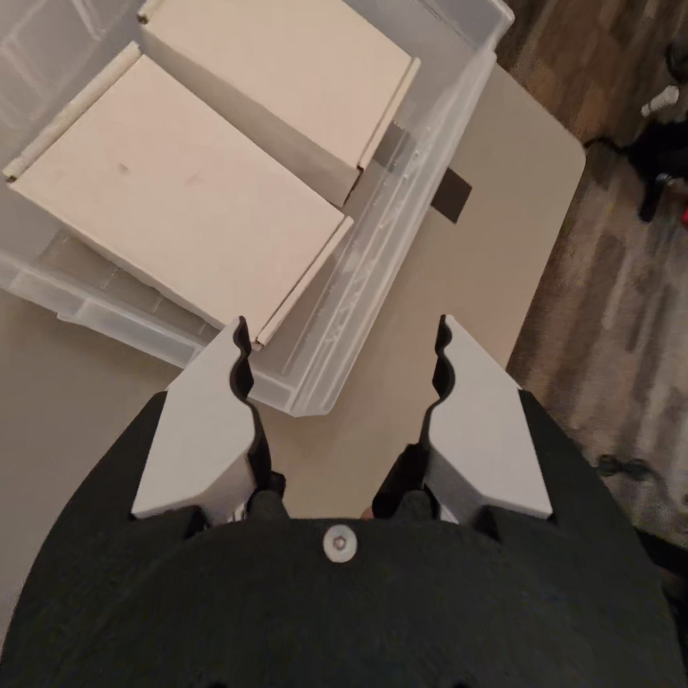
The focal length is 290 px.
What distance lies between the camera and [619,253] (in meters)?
1.461

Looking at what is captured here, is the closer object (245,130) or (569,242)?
(245,130)

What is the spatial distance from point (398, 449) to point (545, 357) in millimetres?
1330

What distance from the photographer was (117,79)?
0.163 metres

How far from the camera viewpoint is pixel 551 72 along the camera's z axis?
1.405 meters

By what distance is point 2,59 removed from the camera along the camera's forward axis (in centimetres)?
13.3

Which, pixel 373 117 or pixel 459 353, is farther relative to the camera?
pixel 373 117

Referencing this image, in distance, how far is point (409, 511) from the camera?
5.8 centimetres

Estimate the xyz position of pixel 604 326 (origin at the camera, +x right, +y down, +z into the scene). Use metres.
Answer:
(1.261, -0.082, 1.398)

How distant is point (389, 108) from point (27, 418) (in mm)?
324

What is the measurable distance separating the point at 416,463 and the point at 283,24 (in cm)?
34.0

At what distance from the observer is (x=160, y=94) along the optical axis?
0.167 m

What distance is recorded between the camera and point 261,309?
0.178 metres

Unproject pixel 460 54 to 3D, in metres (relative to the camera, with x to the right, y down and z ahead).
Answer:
(0.082, -0.205, 0.204)

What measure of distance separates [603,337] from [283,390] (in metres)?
1.769

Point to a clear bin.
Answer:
[376, 268]

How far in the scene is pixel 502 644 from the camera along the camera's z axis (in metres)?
0.039

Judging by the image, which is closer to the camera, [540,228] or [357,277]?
[357,277]
